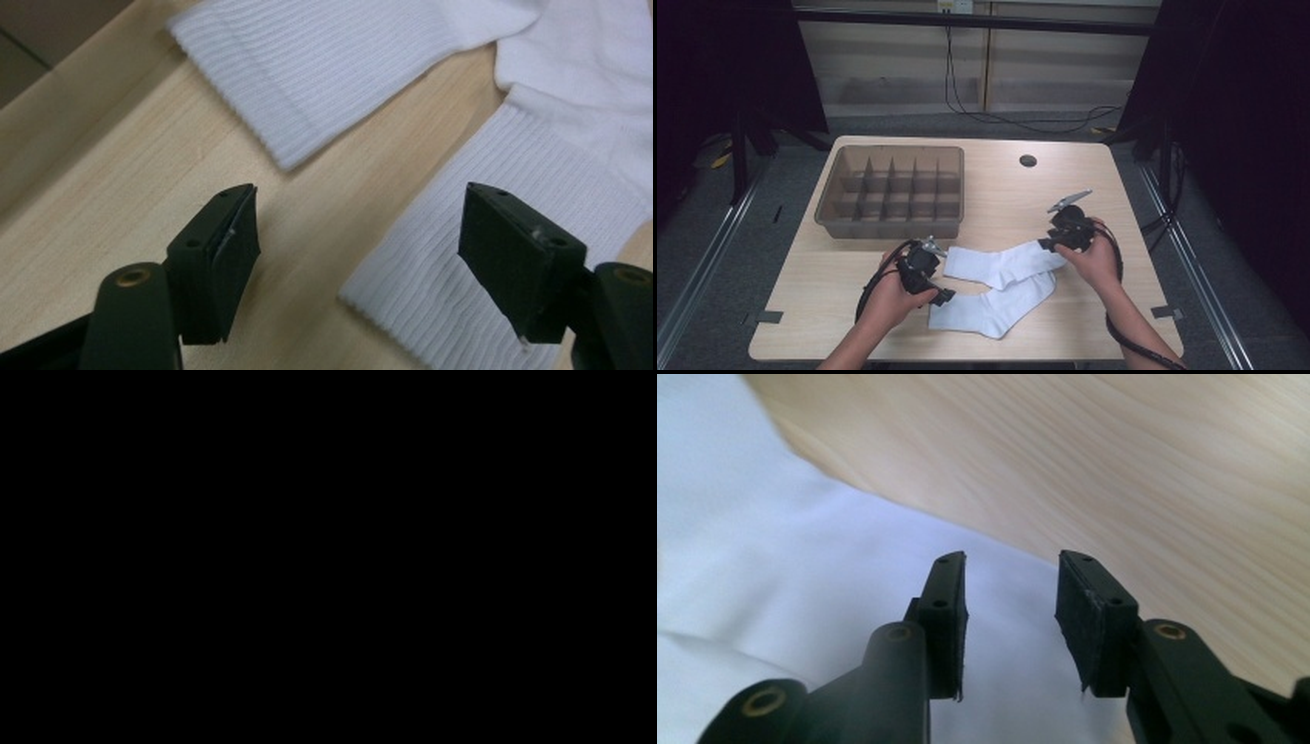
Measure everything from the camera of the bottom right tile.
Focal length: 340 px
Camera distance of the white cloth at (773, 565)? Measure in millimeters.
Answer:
150 mm
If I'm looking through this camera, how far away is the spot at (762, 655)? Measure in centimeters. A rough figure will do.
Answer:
14 cm
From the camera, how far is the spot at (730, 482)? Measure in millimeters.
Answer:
159 mm
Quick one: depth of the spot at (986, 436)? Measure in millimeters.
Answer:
166 mm
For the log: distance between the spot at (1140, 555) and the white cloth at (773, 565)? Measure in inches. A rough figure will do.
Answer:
7 in
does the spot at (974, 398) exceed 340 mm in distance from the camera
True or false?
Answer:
false
